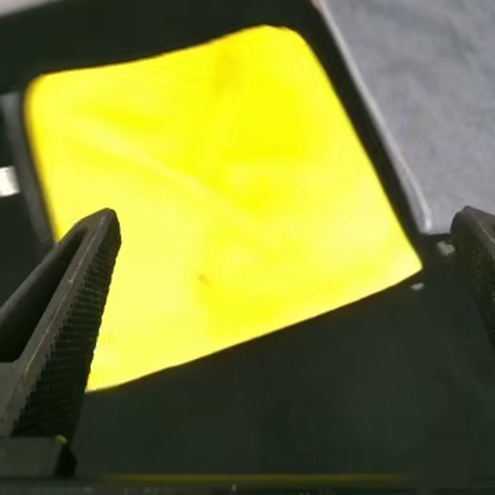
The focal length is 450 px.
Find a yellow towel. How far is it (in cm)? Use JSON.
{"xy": [209, 179], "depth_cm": 38.1}
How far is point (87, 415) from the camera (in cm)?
33.5
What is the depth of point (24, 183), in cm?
37.4
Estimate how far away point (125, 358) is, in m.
0.339
